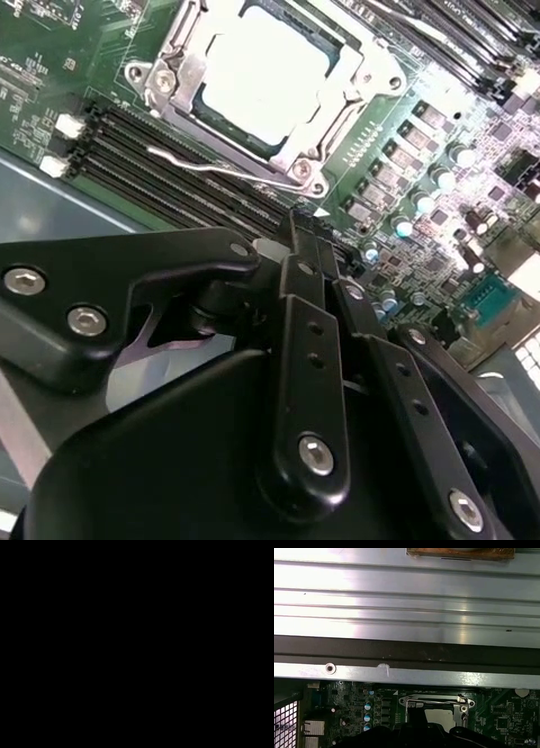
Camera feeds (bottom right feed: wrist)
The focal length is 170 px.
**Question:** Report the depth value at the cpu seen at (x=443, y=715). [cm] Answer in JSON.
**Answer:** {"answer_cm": 21.4}

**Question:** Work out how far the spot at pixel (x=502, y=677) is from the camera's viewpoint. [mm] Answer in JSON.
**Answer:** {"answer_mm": 72}

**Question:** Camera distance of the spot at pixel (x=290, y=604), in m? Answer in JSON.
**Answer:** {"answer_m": 0.239}

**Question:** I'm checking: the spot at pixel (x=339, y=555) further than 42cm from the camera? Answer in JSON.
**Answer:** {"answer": false}

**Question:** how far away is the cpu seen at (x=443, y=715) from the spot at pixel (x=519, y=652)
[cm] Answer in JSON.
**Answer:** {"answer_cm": 16.6}

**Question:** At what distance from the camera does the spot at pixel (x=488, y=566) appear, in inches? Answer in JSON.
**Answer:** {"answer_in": 9.7}

